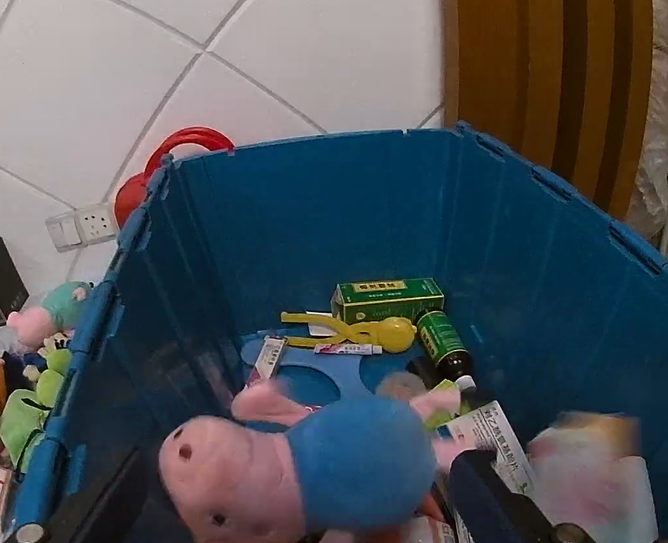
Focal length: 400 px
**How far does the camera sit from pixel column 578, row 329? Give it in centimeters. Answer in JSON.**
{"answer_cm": 30.9}

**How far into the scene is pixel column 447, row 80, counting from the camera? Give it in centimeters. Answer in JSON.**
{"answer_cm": 66.3}

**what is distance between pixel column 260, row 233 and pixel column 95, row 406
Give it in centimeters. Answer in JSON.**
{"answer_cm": 39.2}

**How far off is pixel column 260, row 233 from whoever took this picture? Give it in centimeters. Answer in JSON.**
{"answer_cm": 53.3}

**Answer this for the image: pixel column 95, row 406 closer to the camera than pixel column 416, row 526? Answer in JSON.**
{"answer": true}

